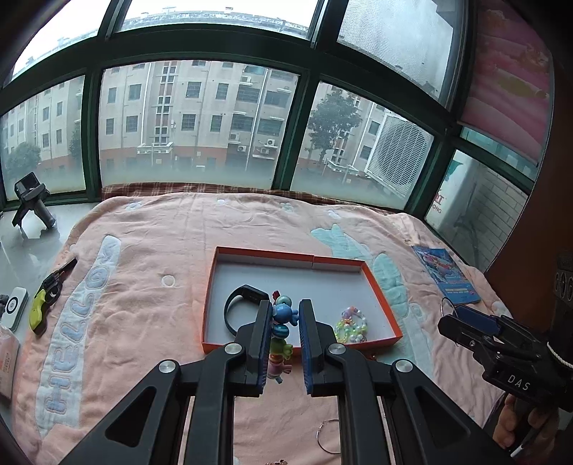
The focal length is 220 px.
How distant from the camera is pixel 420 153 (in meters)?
0.728

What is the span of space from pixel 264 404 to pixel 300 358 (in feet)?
0.277

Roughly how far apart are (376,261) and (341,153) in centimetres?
37.5

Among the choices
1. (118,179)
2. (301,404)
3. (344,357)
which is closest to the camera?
(344,357)

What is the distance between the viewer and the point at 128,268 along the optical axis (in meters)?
0.313

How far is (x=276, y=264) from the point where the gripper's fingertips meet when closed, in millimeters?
285

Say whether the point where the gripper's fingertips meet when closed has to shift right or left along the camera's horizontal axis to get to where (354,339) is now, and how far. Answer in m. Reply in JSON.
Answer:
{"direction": "right", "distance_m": 0.104}

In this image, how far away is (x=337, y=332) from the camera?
31.9 cm

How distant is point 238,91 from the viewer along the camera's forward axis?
0.461m

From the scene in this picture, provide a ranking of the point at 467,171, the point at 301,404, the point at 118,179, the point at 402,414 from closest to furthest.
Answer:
the point at 402,414
the point at 301,404
the point at 118,179
the point at 467,171

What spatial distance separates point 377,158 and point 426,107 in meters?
0.291

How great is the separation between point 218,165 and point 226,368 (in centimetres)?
62.0

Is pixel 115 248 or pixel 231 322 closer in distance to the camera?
pixel 231 322

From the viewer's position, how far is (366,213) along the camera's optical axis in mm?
711

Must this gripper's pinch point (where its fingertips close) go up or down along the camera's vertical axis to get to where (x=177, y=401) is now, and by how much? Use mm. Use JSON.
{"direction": "down", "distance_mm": 19}

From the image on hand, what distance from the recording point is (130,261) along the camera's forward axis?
0.328 m

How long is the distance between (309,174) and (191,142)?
1.229 ft

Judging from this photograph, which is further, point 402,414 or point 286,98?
point 286,98

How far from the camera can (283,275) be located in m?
0.400

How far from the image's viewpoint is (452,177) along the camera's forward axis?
0.868 metres

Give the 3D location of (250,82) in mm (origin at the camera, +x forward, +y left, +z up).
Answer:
(452, 97, 439)

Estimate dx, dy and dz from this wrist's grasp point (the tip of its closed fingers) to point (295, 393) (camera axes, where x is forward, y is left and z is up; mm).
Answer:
(102, -10, -145)

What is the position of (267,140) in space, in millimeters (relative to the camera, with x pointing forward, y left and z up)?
(577, 56, 311)

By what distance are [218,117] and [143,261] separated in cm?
41.6

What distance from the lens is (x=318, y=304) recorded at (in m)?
0.363

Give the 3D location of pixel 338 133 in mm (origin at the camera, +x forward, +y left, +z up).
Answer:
(609, -160, 360)

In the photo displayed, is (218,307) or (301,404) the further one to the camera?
(218,307)
